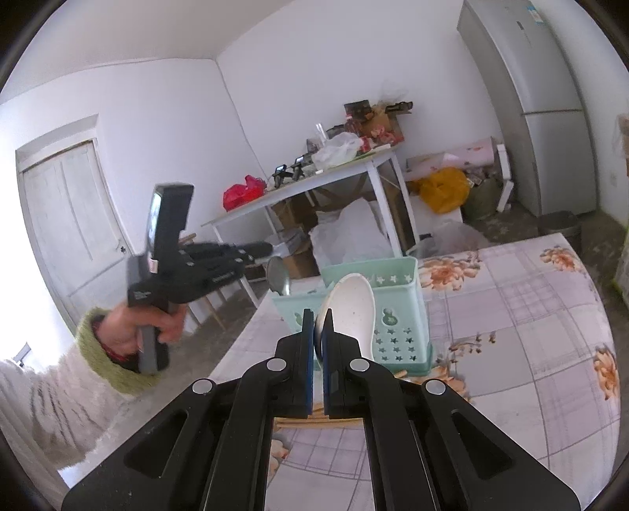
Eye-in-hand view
[request] What's the additional depth of pixel column 199, row 370 compared with pixel column 166, row 339? (Unit: cm)
[reply] It's 100 centimeters deeper.
[request] Order pixel column 271, row 158 and pixel column 152, row 124 by distance to the camera: which is closest?
[reply] Pixel column 152, row 124 is nearer.
[request] Check which of pixel column 309, row 211 and pixel column 444, row 139 is farther from the camera.
[reply] It would be pixel column 309, row 211.
[request] Compute the norm of the vector from pixel column 271, row 158 to pixel column 199, row 370. (Unit: cm)
[reply] Just about 215 centimeters.
[request] What's the camera's distance to pixel column 398, row 347? (Unit: cm)
[reply] I'd estimate 25 centimeters.
